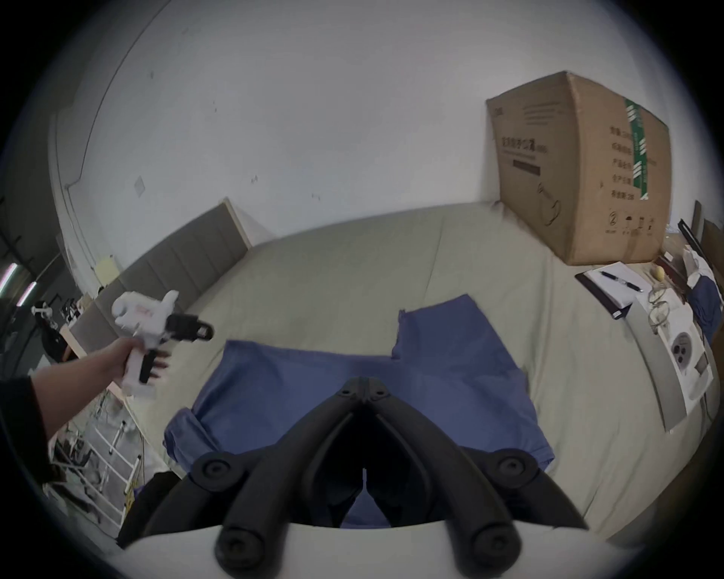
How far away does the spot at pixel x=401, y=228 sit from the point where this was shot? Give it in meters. Estimated at 0.800 meters.
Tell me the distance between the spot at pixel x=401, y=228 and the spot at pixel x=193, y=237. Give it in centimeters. 105.0 centimeters or so.
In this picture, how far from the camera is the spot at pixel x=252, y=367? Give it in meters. It's about 0.414 meters away.
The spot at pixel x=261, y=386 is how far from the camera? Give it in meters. 0.365 meters from the camera.
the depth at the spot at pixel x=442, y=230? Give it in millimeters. The spot at pixel x=442, y=230 sits about 698 millimeters away.
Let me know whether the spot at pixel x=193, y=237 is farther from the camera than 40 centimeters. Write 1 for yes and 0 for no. 1
